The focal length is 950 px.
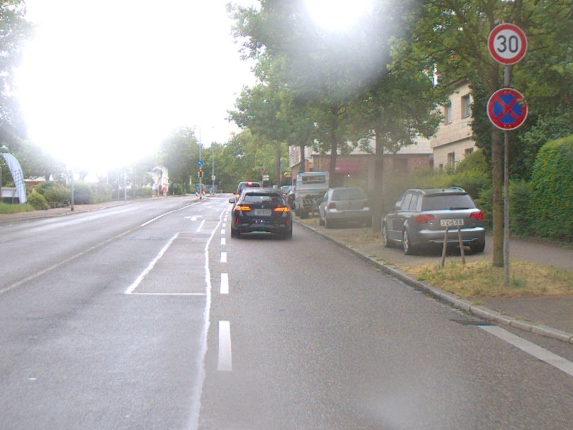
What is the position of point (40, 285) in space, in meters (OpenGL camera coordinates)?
(-3.84, -1.05, -14.83)

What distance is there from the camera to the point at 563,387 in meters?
7.73

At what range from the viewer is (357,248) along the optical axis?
929 inches

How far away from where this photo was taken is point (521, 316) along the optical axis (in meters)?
11.7

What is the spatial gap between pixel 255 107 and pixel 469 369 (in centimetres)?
4443

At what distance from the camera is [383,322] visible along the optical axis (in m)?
11.4

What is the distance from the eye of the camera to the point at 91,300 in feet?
42.0

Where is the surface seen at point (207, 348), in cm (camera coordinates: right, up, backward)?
(-75, -121, -912)

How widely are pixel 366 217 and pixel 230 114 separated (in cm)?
2057

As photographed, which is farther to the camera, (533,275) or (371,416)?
(533,275)

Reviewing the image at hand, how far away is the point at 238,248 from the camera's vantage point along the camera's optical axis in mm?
23974

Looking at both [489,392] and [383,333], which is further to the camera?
[383,333]

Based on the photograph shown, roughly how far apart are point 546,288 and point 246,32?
52.6 ft

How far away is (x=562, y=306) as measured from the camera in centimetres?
1227

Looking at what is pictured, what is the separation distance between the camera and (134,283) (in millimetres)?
15187

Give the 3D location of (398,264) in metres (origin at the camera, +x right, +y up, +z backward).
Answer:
(2.18, -0.91, -18.81)

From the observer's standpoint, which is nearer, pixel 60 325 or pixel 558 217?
pixel 60 325

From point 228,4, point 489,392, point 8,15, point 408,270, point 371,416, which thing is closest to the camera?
point 371,416

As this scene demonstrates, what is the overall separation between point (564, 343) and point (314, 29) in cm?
1965

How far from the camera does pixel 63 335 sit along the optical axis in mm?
9915

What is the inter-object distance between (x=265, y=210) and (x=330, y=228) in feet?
19.4

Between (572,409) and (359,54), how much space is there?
69.0 feet

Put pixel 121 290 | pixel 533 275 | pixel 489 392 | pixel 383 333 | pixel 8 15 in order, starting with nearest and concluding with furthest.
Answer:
pixel 489 392
pixel 383 333
pixel 121 290
pixel 533 275
pixel 8 15
